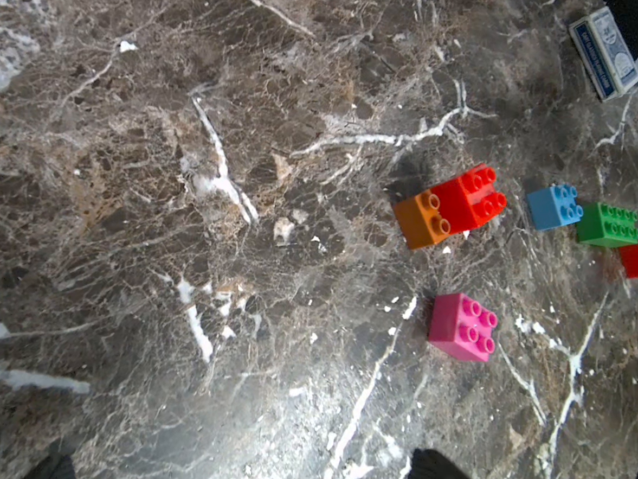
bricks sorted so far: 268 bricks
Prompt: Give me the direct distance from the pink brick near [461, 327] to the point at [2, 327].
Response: 0.249 m

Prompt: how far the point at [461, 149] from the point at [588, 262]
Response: 0.184 m

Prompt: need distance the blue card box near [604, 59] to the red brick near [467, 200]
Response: 0.372 m

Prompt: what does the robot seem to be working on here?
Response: handling toy building bricks

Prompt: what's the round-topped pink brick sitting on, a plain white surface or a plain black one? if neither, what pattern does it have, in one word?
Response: marbled

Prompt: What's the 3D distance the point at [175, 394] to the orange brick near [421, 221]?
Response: 0.180 m

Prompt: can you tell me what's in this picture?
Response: a few colourful toy building bricks sit on a brown marbled surface with white veins, with a small blue and white box near the top right corner.

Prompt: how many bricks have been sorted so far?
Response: 268 bricks

